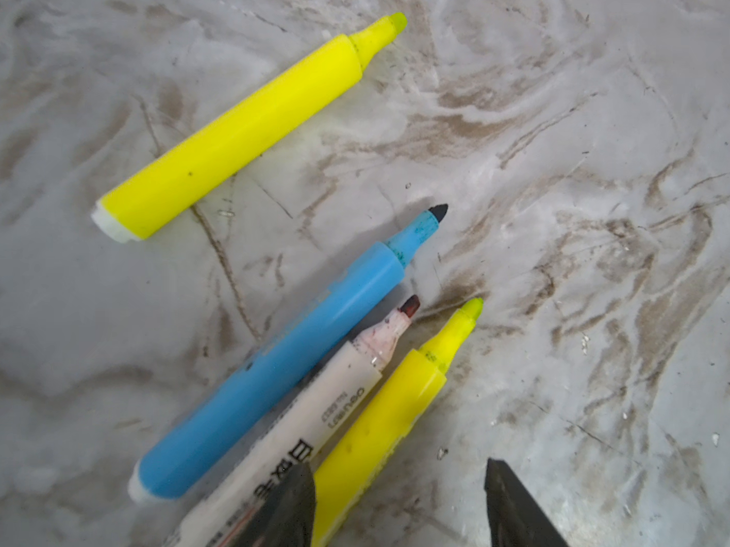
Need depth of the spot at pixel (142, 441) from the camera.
Around 116 millimetres
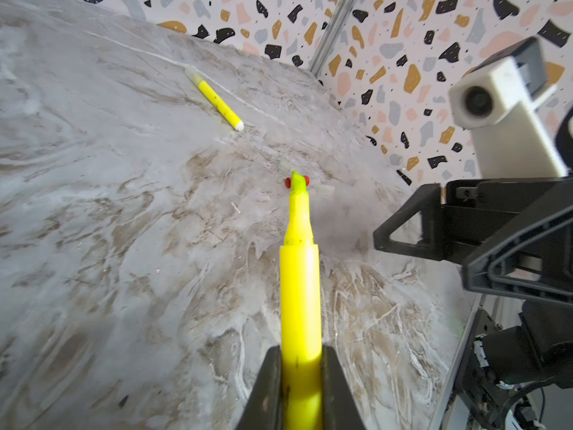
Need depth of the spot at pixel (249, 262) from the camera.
Around 264 millimetres
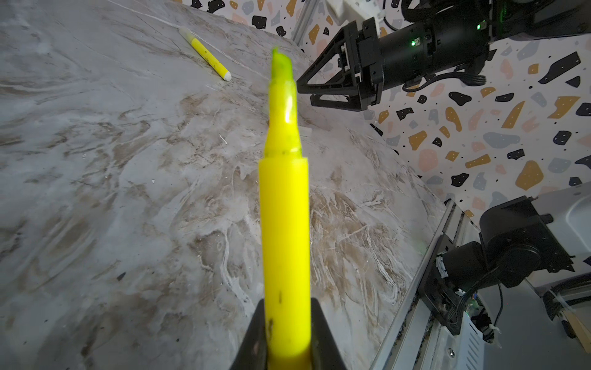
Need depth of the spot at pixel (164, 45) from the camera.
Around 350 millimetres
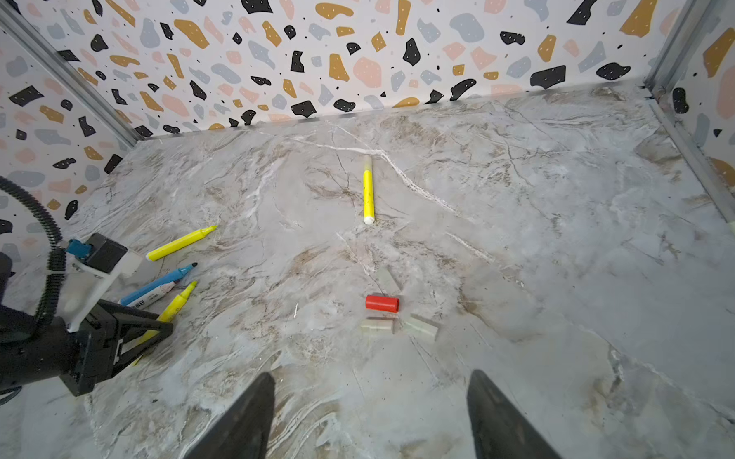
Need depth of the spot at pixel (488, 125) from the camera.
Around 472 millimetres
